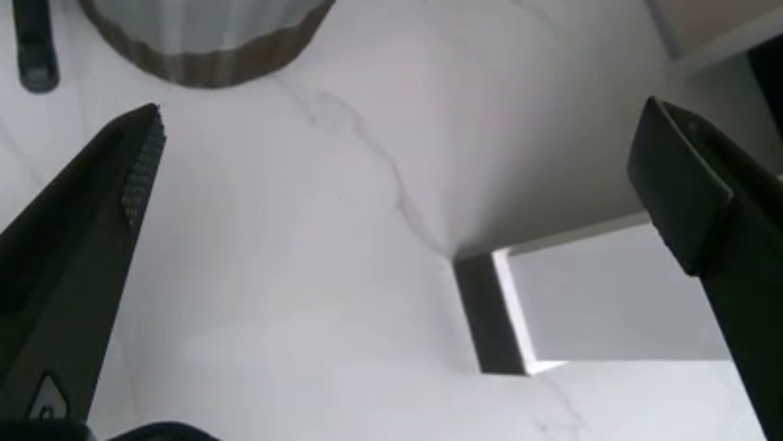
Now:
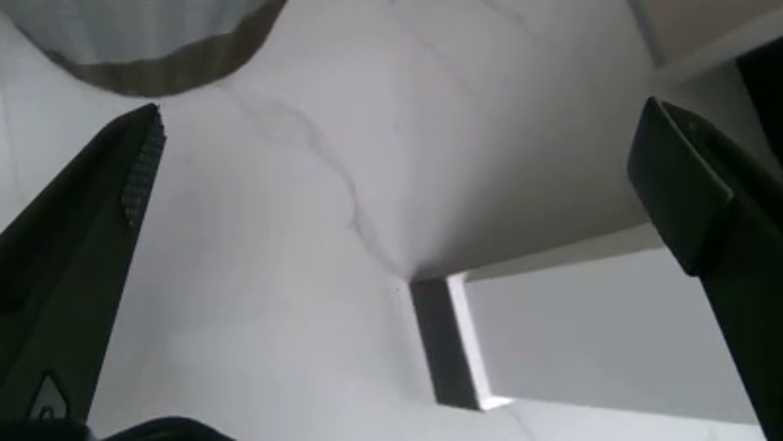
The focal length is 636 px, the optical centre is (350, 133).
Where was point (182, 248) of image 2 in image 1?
[245, 229]
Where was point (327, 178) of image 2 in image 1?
[373, 164]
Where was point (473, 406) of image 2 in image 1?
[519, 372]
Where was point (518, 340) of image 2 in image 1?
[563, 306]
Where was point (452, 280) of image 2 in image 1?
[496, 254]
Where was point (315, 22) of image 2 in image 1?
[357, 19]
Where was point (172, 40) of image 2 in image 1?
[250, 31]
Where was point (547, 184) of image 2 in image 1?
[574, 170]
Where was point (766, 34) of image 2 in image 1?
[775, 27]
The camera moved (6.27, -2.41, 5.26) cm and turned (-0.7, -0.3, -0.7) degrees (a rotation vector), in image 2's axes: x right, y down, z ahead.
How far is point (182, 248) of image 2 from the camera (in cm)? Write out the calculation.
In image 1: (245, 229)
Lens distortion: small
Corrected for the turn = (245, 229) rotated by (0.7, 0.3, 0.7) degrees = (247, 220)
Disparity in x = 247 - 182 = 65 px
Pixels from centre = 247 - 350 = -103 px
Depth = (focal length * move right - pixels from centre * move ahead) / disparity = (636 * 6.27 - (-103) * 5.26) / 65 = (3987.72 - (-541.78)) / 65 = 4529.5 / 65 = 69.7 cm
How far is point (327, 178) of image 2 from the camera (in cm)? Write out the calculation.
In image 1: (373, 164)
Lens distortion: small
Corrected for the turn = (373, 164) rotated by (0.7, 0.3, 0.7) degrees = (376, 157)
Disparity in x = 376 - 327 = 49 px
Pixels from centre = 376 - 350 = 26 px
Depth = (focal length * move right - pixels from centre * move ahead) / disparity = (636 * 6.27 - 26 * 5.26) / 49 = (3987.72 - 136.76) / 49 = 3850.96 / 49 = 78.6 cm
